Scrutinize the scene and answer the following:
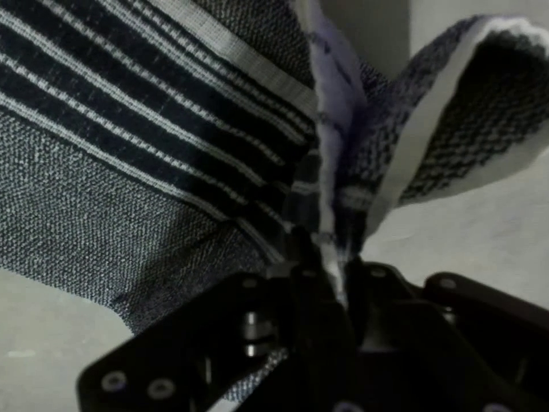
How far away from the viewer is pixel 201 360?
0.098 m

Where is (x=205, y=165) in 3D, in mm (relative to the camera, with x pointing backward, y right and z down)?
(-281, -47, -27)

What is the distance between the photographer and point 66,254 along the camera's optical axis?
0.991 feet

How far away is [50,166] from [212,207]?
0.360 feet

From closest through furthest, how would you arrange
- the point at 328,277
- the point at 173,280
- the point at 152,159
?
the point at 328,277, the point at 152,159, the point at 173,280

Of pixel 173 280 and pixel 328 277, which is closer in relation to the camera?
pixel 328 277

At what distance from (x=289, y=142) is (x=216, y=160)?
5.0 cm

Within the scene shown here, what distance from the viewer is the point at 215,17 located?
0.229 metres

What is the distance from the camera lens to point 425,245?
38.9 cm

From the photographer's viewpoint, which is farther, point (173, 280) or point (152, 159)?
point (173, 280)

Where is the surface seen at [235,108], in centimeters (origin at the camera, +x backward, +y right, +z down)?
(-26.2, -2.5, -6.1)

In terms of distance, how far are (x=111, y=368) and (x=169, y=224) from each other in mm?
223

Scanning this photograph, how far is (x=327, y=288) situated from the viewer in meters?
0.122

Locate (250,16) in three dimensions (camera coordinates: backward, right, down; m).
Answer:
(-0.233, -0.013, -0.105)

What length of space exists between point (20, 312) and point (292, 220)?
283 millimetres

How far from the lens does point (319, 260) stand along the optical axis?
141mm

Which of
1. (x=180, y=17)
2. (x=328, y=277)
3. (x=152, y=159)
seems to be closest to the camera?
(x=328, y=277)

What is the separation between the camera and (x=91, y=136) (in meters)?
0.254

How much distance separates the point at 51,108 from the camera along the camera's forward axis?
23.9 centimetres

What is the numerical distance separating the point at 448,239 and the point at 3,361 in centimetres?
41.7

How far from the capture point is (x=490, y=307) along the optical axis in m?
0.113

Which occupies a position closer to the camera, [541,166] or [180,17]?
[180,17]

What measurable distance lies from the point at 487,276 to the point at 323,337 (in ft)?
1.319
